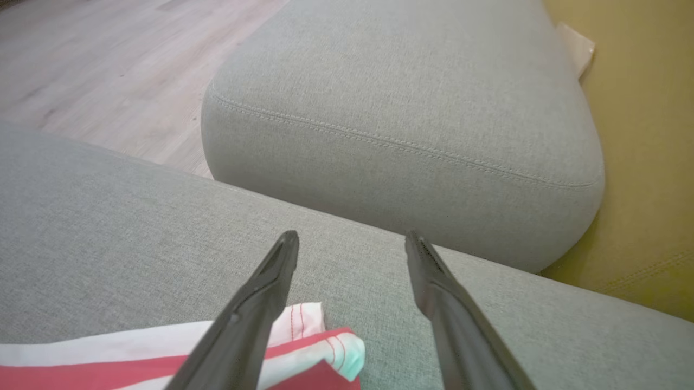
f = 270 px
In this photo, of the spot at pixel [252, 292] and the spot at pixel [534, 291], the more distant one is the spot at pixel [534, 291].
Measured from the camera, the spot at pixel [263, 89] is 34 cm away.
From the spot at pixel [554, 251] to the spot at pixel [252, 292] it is 41 cm.
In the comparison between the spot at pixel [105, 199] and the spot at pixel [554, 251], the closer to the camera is the spot at pixel [105, 199].
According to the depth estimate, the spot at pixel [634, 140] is 34 cm from the camera.
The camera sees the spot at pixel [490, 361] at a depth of 6 cm.
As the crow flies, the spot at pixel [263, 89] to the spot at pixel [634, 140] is 49 cm.
